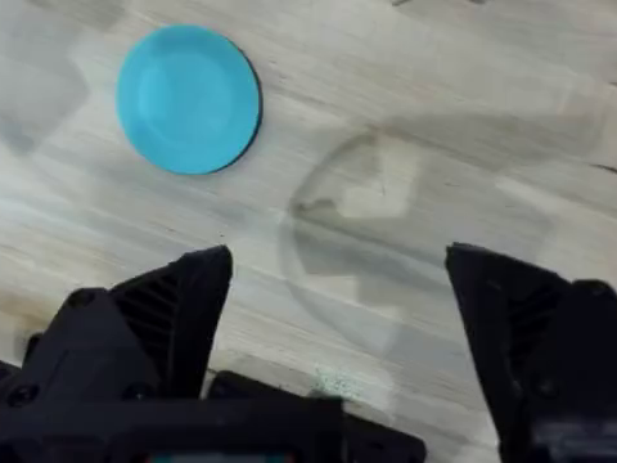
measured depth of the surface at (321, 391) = 42.2 cm.
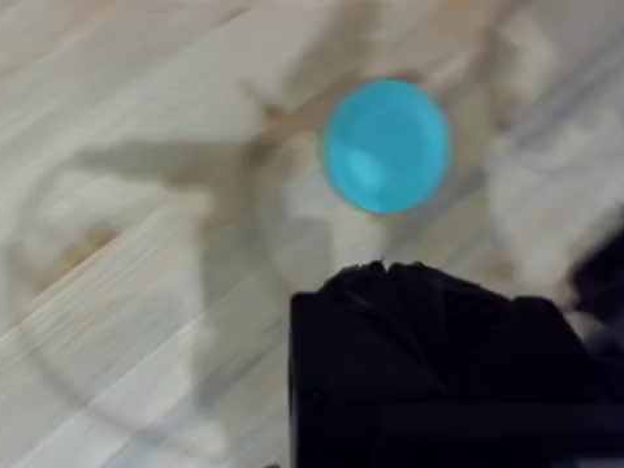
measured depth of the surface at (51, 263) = 35.2 cm.
